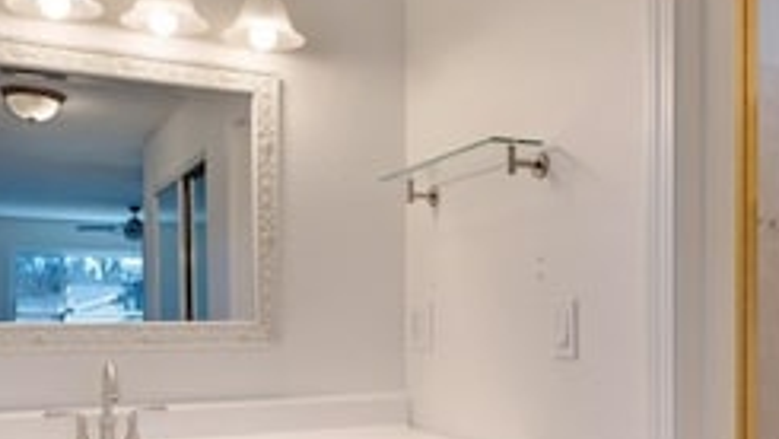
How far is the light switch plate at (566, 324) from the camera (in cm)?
154.7
